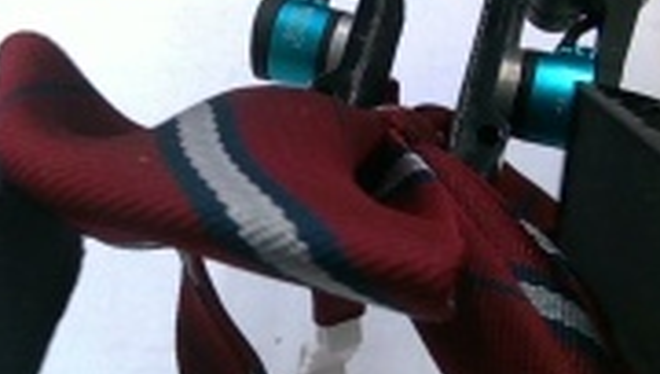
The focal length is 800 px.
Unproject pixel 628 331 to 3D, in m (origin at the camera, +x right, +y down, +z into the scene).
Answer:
(0.030, 0.014, 0.087)

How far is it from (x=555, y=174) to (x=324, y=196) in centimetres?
31.3

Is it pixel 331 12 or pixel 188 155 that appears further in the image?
pixel 331 12

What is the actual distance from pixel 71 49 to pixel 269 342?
26.3 cm

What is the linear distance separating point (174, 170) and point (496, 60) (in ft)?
0.24

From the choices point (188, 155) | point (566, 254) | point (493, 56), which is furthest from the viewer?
point (493, 56)

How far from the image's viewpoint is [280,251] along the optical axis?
0.08m

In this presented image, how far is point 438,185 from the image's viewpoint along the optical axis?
10.8cm

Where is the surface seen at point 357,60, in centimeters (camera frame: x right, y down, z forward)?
(0.4, -2.1, 13.4)

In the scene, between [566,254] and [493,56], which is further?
[493,56]

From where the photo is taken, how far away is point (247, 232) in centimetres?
8.0

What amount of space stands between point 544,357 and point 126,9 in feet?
1.56

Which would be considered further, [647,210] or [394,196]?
[394,196]

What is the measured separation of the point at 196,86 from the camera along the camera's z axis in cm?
45.1

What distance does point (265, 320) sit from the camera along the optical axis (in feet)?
1.10

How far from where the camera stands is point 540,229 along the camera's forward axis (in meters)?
0.11

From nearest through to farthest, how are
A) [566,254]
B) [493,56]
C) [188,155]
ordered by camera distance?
1. [188,155]
2. [566,254]
3. [493,56]

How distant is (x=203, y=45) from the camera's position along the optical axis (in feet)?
1.58

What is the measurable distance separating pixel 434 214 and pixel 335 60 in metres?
0.04

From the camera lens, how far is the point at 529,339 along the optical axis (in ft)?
0.33

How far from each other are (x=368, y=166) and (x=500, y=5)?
0.136 feet

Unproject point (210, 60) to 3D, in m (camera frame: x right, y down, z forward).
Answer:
(-0.072, -0.076, 0.470)

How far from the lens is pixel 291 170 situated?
0.09 metres
